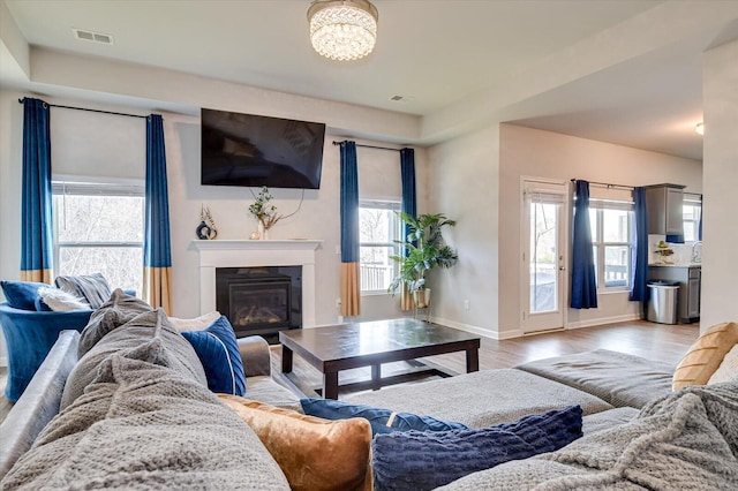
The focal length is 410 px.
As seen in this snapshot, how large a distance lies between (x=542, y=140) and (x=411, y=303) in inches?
114

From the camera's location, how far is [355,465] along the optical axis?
798 mm

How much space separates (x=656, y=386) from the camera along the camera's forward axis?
195 cm

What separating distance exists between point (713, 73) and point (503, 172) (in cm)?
226

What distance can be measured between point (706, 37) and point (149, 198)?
5.10m

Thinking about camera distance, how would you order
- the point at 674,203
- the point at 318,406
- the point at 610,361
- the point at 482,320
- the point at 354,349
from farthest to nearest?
the point at 674,203
the point at 482,320
the point at 354,349
the point at 610,361
the point at 318,406

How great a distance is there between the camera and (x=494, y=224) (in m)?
5.15

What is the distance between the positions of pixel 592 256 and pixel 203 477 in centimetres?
621

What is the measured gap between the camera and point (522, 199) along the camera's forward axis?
528 centimetres

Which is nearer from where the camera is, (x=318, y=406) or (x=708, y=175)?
(x=318, y=406)

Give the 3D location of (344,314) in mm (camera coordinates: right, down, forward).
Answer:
(-339, 938, 5574)

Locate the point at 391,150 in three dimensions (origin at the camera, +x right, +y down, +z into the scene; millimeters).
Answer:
(332, -1406, 6023)

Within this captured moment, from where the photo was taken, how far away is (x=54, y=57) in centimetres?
383

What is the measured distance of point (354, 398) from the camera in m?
1.70

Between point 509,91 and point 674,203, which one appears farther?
point 674,203

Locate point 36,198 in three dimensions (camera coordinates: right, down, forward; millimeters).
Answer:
(-3203, -450, 3924)

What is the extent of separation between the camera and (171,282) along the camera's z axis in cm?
453

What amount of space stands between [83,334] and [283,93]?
4.16 meters

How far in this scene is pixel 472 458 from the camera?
792mm

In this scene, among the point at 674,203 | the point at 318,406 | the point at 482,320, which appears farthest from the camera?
the point at 674,203

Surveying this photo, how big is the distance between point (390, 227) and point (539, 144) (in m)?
2.33

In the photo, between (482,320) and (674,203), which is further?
(674,203)

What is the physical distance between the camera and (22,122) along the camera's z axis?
400cm
